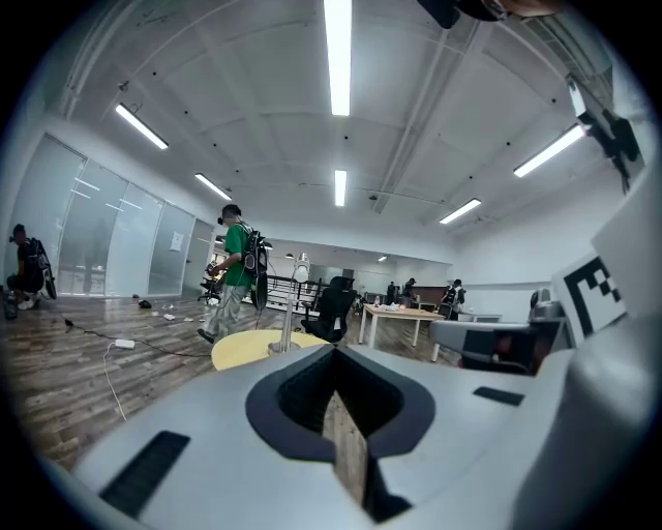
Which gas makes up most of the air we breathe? Nitrogen
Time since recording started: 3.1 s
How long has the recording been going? 3.1 s
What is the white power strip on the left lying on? The wooden floor
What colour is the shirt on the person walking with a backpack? Green
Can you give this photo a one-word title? Workspace
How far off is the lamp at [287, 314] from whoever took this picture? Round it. Approximately 0.7 meters.
